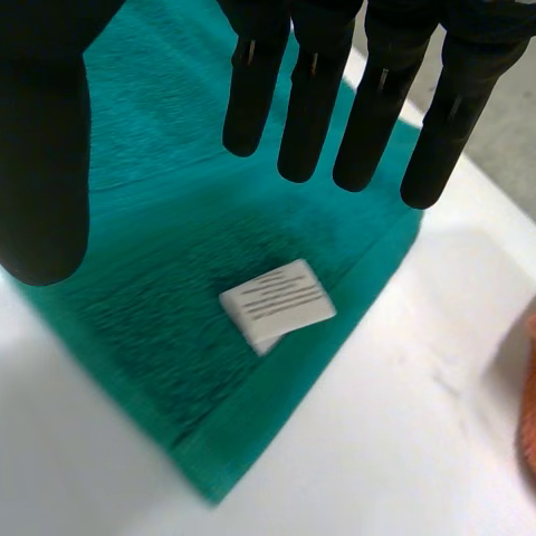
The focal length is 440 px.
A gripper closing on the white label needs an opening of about 25mm.
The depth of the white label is 169mm.
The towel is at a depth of 162mm.
